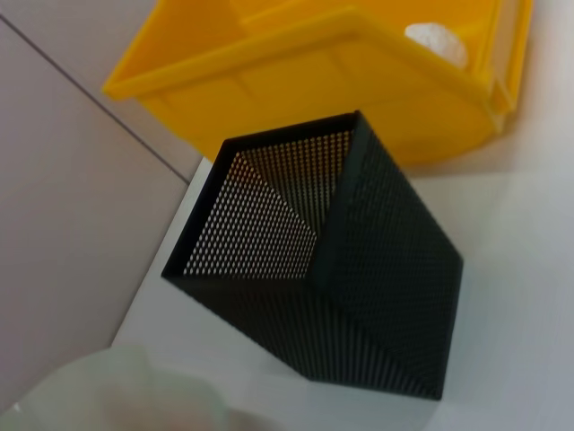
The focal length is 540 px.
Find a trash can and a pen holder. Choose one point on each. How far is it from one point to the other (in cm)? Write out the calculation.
Trash can: at (360, 82), depth ≈ 26.4 cm
Pen holder: at (313, 270), depth ≈ 16.9 cm
Difference in the image plane ≈ 8.6 cm
Depth difference = 26.4 - 16.9 = 9.5 cm
Total distance = √(difference in the image plane² + depth difference²) = √(8.6² + 9.5²) = 12.8 cm
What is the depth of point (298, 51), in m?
0.257
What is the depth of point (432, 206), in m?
0.296
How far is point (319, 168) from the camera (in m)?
0.233
